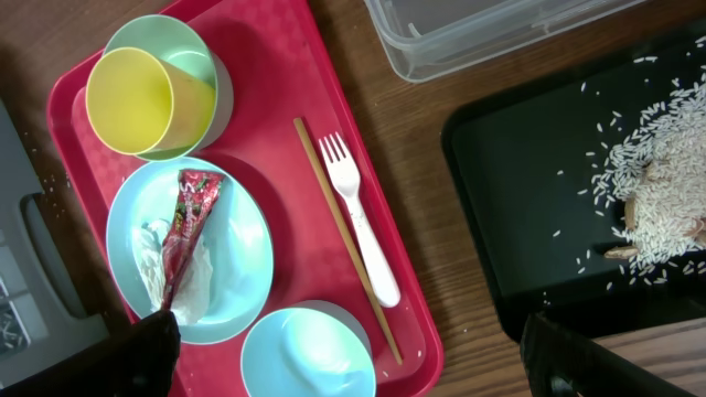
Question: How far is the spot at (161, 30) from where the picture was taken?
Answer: Roughly 29.8cm

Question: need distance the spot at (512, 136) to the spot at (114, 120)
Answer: Roughly 30.9cm

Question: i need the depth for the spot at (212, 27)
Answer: Roughly 32.8cm

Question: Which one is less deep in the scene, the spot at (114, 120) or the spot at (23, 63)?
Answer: The spot at (114, 120)

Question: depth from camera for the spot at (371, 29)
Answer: Roughly 29.8cm

